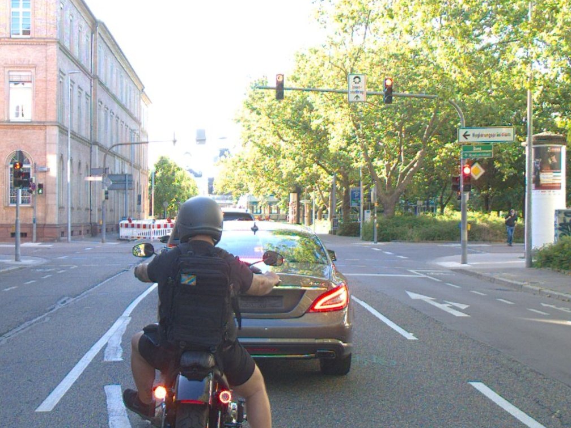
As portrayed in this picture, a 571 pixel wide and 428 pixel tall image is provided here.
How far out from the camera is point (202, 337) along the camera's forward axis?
480 cm

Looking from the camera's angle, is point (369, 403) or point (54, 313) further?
point (54, 313)

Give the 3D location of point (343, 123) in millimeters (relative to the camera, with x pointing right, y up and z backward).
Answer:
(3628, 5472, -58071)

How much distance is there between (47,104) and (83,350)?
3921 cm

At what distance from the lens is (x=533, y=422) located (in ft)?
23.1

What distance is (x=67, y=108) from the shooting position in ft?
167

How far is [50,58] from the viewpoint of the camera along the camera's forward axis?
47600 mm

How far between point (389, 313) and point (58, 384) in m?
7.29

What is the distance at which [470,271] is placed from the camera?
26407 millimetres

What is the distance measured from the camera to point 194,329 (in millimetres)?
4816

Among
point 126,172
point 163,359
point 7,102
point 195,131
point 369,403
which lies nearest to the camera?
point 163,359

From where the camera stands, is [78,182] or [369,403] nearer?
[369,403]

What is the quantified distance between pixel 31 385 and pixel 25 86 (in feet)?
157

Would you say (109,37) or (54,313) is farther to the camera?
(109,37)

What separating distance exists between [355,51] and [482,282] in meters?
33.1

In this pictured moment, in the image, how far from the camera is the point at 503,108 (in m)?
51.5

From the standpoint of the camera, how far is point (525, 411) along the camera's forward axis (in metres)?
7.35

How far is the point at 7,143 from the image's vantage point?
47476 millimetres

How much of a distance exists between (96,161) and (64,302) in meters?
44.8

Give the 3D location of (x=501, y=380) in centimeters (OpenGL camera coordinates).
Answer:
(203, -149, -872)

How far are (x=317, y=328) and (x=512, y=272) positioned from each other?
17.9 meters

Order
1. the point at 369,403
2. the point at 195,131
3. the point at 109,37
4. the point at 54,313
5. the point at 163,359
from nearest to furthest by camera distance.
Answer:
the point at 163,359
the point at 369,403
the point at 54,313
the point at 195,131
the point at 109,37

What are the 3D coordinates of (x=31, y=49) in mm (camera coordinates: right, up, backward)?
(-13358, 8257, -47549)
